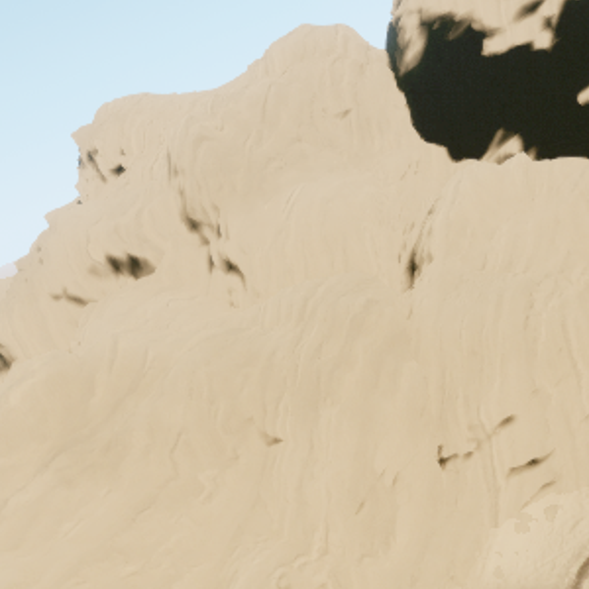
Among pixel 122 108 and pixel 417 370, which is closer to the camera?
pixel 417 370

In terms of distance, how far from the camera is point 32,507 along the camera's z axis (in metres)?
27.7

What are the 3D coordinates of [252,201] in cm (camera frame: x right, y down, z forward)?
(-257, -617, 4350)

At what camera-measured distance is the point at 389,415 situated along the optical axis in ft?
94.9

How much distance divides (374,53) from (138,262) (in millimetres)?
25776

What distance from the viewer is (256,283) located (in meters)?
40.7

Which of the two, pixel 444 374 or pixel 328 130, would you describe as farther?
pixel 328 130

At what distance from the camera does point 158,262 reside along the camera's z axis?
4836cm

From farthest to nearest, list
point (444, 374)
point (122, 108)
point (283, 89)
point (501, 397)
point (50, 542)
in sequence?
point (122, 108) > point (283, 89) > point (444, 374) > point (501, 397) > point (50, 542)

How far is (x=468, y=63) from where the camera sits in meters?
48.3

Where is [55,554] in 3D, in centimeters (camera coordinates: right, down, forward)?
(-912, 1020, 2552)

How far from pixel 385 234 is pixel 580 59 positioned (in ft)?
58.8

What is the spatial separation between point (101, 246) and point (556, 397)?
32.5 meters

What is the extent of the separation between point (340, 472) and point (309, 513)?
2.23 meters

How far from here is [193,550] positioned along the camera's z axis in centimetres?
2716

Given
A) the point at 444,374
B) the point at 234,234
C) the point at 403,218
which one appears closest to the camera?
the point at 444,374

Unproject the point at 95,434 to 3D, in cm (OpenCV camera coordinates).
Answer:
(-906, 662, 3054)

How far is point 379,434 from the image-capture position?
2860cm

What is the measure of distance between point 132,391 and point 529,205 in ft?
87.1

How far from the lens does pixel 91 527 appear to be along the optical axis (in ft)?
88.2

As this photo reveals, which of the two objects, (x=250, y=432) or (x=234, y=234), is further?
(x=234, y=234)

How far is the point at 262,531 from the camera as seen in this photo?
28.0m

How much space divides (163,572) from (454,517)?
44.5 ft
